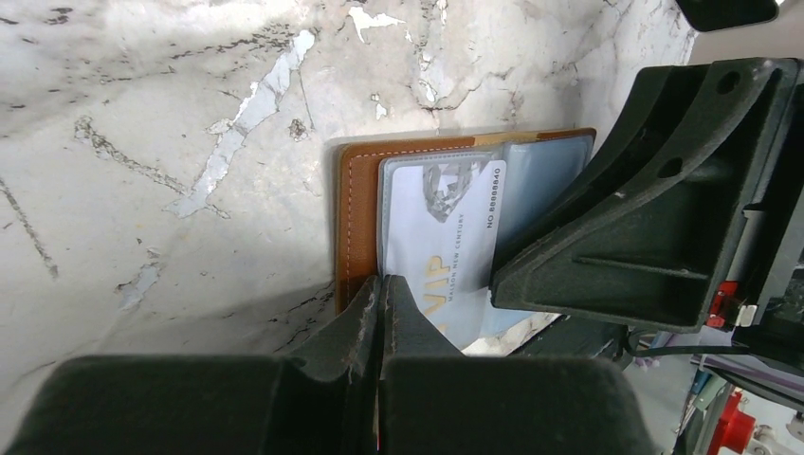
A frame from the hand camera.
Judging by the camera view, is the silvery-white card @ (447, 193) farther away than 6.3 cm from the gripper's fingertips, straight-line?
no

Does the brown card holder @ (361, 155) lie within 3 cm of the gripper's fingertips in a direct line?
no

